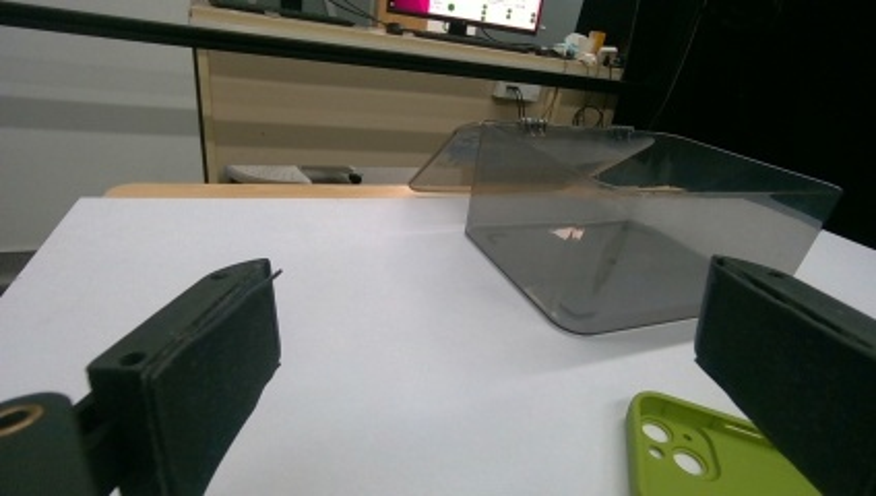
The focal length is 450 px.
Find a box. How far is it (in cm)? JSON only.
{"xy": [610, 207], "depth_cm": 24.4}
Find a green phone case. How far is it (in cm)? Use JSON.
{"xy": [701, 453], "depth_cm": 21.0}
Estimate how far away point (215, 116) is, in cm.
129.0
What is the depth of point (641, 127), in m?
1.476
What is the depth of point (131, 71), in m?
1.137
